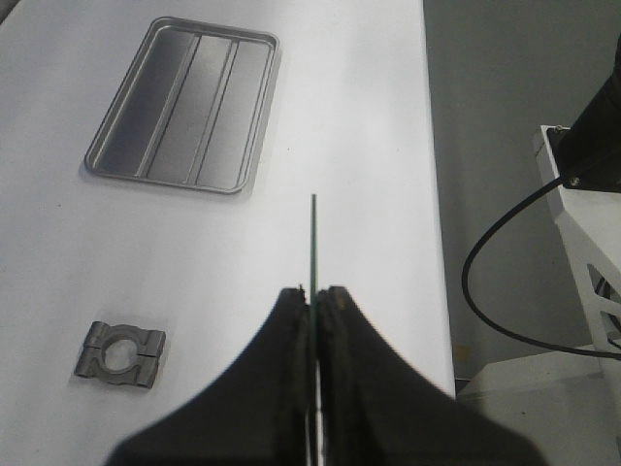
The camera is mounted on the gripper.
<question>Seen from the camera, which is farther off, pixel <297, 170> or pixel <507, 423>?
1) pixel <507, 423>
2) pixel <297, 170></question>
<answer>1</answer>
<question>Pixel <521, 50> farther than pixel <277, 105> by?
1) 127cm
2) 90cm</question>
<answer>1</answer>
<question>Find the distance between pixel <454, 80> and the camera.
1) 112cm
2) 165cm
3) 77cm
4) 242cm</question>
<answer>2</answer>
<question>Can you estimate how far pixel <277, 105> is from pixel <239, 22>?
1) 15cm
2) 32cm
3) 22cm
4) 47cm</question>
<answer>1</answer>
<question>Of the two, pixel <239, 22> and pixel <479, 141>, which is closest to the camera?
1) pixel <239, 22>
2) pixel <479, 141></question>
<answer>1</answer>
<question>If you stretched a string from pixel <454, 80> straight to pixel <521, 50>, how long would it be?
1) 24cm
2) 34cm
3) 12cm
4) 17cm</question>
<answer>2</answer>
